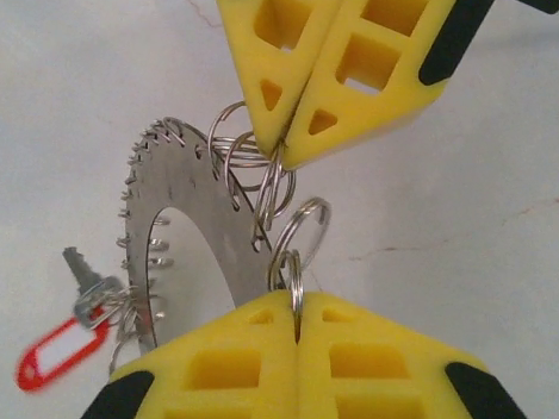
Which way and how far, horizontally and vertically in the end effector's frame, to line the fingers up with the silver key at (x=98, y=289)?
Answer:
98 millimetres left; 93 millimetres down
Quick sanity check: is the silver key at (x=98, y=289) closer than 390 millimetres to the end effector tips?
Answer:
yep
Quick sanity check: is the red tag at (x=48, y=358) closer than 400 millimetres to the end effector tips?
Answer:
yep
